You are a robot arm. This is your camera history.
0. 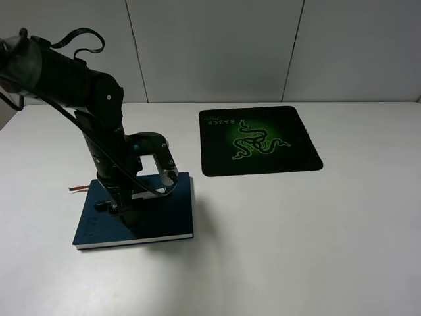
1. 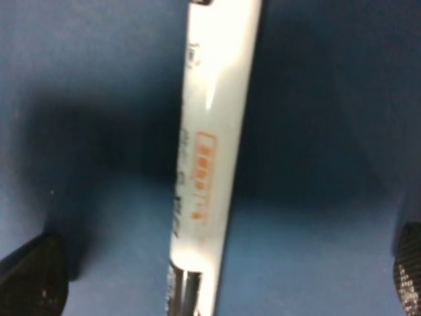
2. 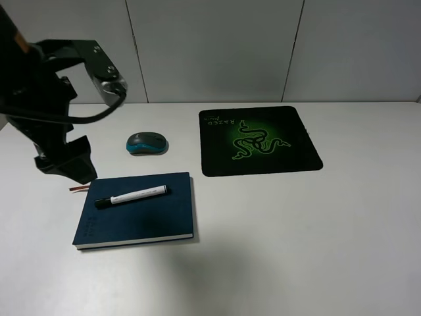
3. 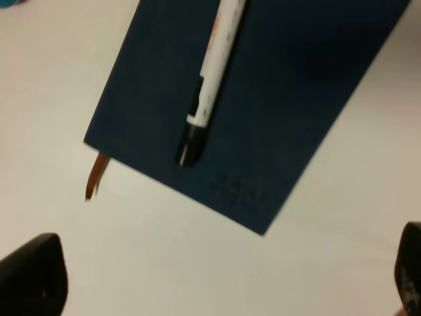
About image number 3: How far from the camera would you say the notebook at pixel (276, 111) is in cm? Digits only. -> 27.9
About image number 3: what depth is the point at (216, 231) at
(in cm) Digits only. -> 32.7
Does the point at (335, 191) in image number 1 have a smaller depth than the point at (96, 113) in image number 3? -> Yes.
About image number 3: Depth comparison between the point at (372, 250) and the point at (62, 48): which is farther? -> point at (62, 48)
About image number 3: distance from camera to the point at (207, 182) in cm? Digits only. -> 29.8
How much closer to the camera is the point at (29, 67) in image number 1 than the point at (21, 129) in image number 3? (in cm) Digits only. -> 21.7
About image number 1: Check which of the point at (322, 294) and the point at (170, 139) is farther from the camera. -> point at (322, 294)
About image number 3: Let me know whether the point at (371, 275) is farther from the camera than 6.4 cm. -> Yes.
